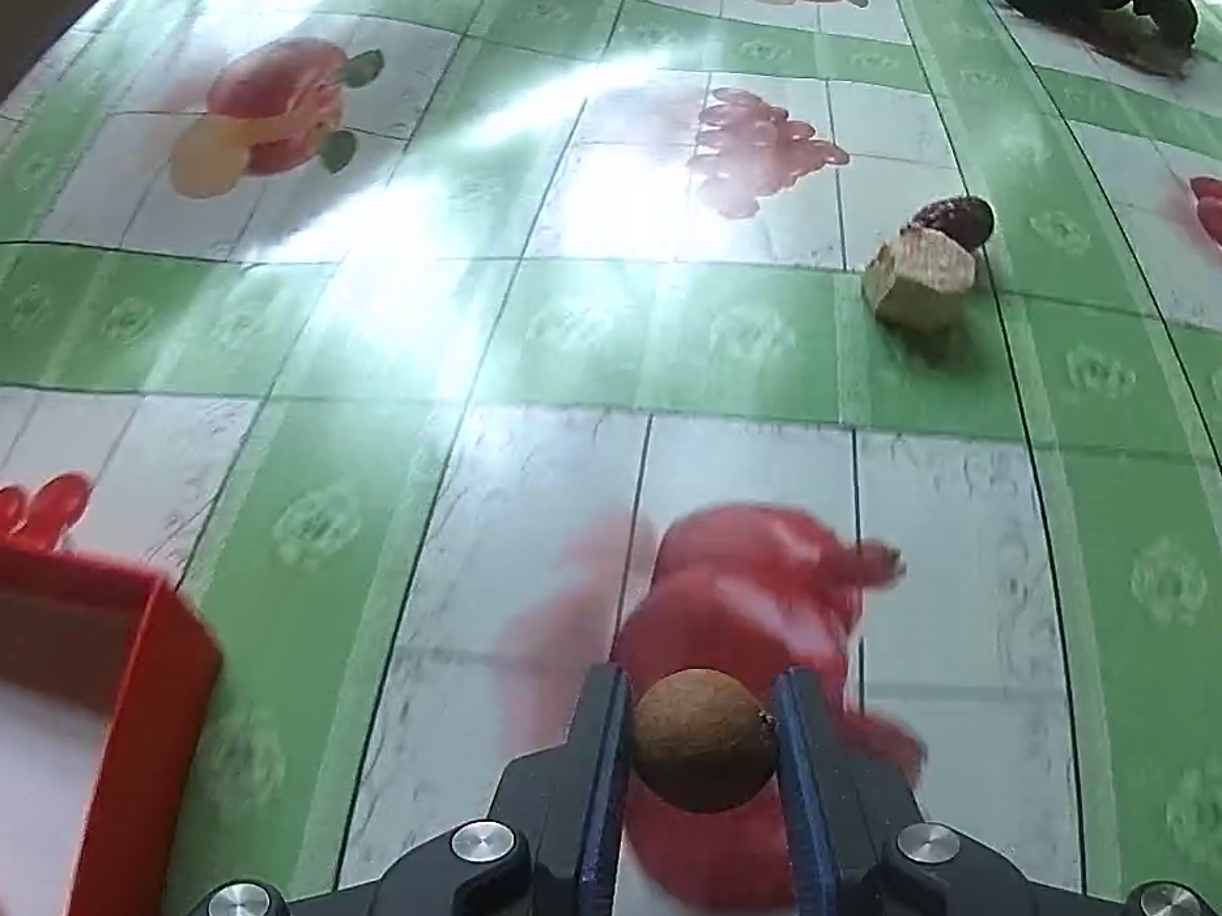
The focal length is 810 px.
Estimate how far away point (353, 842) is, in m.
0.133
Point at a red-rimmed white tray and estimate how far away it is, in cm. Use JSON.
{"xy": [58, 690], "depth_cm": 13.9}
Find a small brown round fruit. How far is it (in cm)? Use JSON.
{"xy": [705, 737], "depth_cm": 10.9}
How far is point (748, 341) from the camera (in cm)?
21.0
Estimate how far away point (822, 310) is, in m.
0.218
